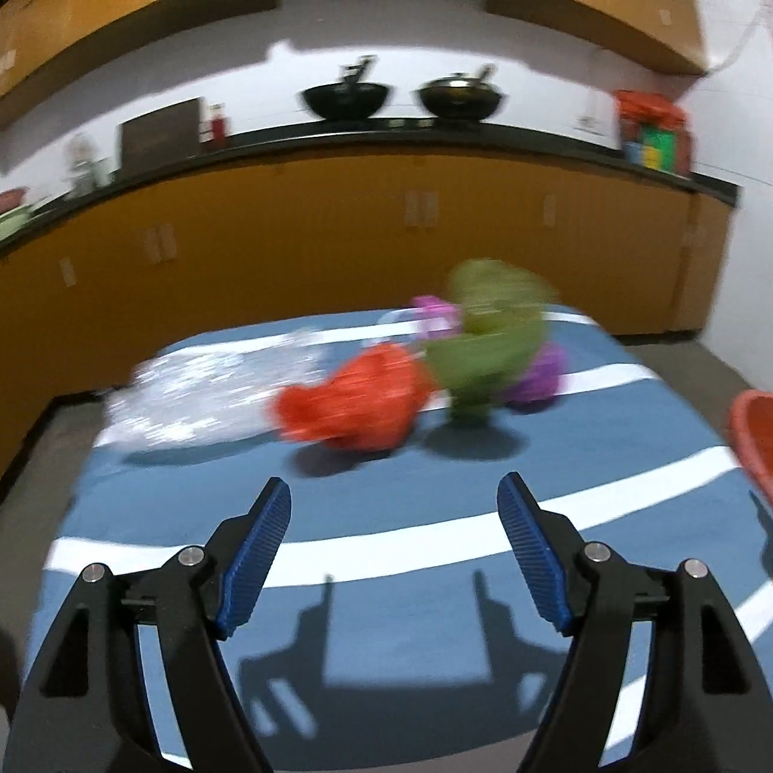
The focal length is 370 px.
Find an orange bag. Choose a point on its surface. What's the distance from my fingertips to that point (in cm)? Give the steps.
Where the fingertips would meet: pixel (395, 481), depth ≈ 13.1 cm
Orange bag: pixel (368, 406), depth ≈ 23.4 cm
Forward = object depth - fingertip depth = 23.4 - 13.1 = 10.3 cm
Right of the fingertips ≈ -1.7 cm
Down from the fingertips ≈ -2.2 cm
Straight-line distance = √(forward² + right² + down²) = √(10.3² + (-1.7)² + (-2.2)²) = 10.7 cm
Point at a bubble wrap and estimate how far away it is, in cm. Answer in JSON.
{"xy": [200, 395], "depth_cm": 26.8}
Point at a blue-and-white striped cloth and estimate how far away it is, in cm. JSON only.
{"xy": [424, 659], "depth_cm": 13.6}
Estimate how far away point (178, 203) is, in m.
0.80
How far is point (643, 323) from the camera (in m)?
1.29
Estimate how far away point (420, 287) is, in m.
1.08
